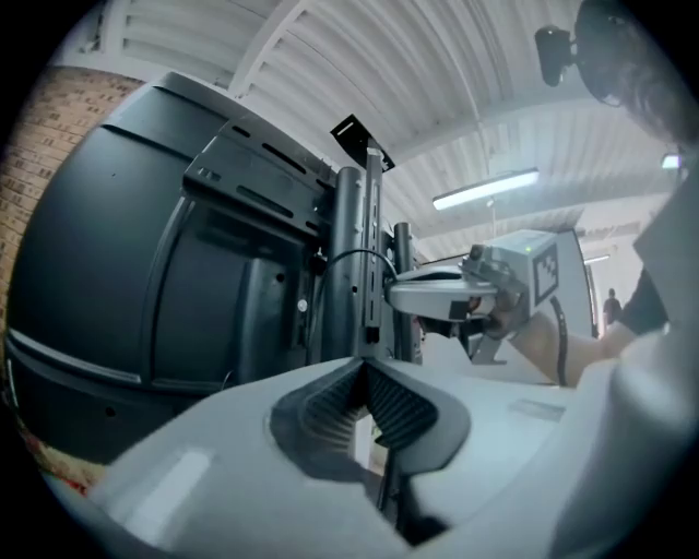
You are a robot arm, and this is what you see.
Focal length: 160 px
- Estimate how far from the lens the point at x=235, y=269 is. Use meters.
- It's about 0.19 m away.
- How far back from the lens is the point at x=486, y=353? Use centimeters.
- Looks like 15 cm.
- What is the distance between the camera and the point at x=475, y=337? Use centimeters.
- Roughly 15 cm.
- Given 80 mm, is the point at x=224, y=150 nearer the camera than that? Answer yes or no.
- no
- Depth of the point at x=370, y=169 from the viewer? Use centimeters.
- Looks like 39 cm.
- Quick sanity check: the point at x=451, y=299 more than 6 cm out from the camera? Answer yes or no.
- yes
